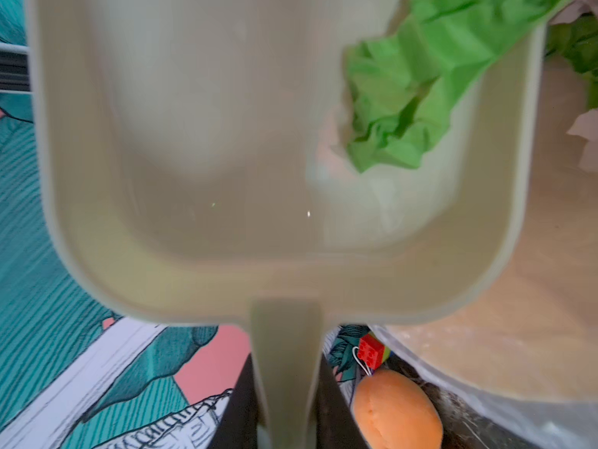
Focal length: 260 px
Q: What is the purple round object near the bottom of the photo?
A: The round object near the bottom is orange, not purple.
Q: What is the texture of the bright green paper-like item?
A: It is crumpled and creased all over.
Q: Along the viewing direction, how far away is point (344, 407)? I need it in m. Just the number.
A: 0.070
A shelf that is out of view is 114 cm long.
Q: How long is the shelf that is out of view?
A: 114 cm
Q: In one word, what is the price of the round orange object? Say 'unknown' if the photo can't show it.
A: Unknown
